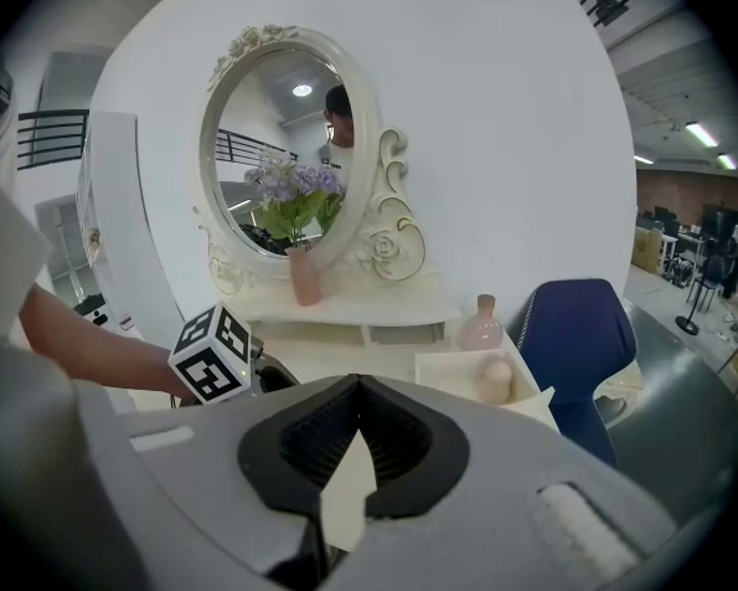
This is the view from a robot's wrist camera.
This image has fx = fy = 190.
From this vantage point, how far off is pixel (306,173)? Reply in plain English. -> Around 8.7 in.
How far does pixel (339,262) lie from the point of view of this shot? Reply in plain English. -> Roughly 16.5 in from the viewpoint.
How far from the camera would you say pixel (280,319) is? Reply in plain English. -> That's 15.4 in.
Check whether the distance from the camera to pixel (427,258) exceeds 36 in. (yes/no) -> No
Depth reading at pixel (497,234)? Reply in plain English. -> Around 14.4 in.
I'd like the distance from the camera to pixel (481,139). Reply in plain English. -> Around 11.2 in.
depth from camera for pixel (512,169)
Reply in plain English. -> Close to 11.8 in.
